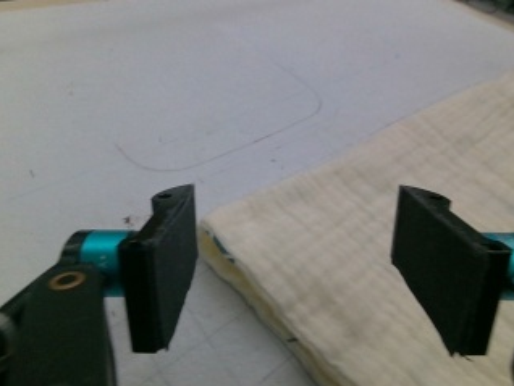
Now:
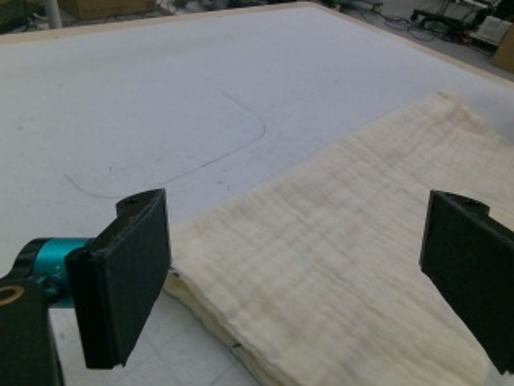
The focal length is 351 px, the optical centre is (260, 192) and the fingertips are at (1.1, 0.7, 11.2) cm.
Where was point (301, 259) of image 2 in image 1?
[362, 250]
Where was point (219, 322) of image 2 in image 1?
[274, 313]
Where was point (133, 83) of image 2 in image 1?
[183, 49]
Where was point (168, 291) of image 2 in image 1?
[221, 276]
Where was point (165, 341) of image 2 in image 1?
[216, 328]
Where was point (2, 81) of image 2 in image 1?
[53, 44]
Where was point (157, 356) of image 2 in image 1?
[208, 343]
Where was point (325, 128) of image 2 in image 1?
[387, 106]
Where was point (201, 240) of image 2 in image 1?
[256, 223]
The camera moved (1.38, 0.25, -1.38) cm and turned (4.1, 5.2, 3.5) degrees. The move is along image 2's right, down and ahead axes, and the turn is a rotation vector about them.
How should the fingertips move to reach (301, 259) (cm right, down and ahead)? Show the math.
Match in image 1: (362, 250)
Lens distortion: small
With the camera's turn undone = (362, 250) rotated by (-4.1, -5.2, -3.5) degrees = (333, 269)
Disparity in x = 333 - 301 = 32 px
Pixels from centre = 333 - 260 = 73 px
Depth = (focal length × move right - pixels from centre × move ahead) / disparity = (351 × 1.38 - 73 × (-1.38)) / 32 = (484.38 - (-100.74)) / 32 = 585.12 / 32 = 18.3 cm
Right of the camera = (x - centre x) × depth / focal length = (301 - 260) × 18.3 / 351 = 2.1 cm
Down from the camera = (y - centre y) × depth / focal length = (259 - 192) × 18.3 / 351 = 3.5 cm
Offset = (right, down, depth) - fingertips = (2.1, 3.5, 18.3) - (1.1, 0.7, 11.2) = (1.0, 2.8, 7.1) cm
Is that point where the fingertips would close? no
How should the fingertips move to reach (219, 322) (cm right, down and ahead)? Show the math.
Match in image 1: (274, 313)
Lens distortion: small
With the camera's turn undone = (274, 313) rotated by (-4.1, -5.2, -3.5) degrees = (250, 342)
Disparity in x = 250 - 219 = 31 px
Pixels from centre = 250 - 260 = -10 px
Depth = (focal length × move right - pixels from centre × move ahead) / disparity = (351 × 1.38 - (-10) × (-1.38)) / 31 = (484.38 - 13.8) / 31 = 470.58 / 31 = 15.2 cm
Right of the camera = (x - centre x) × depth / focal length = (219 - 260) × 15.2 / 351 = -1.8 cm
Down from the camera = (y - centre y) × depth / focal length = (322 - 192) × 15.2 / 351 = 5.6 cm
Offset = (right, down, depth) - fingertips = (-1.8, 5.6, 15.2) - (1.1, 0.7, 11.2) = (-2.9, 4.9, 4.0) cm
Is that point where the fingertips would close? no
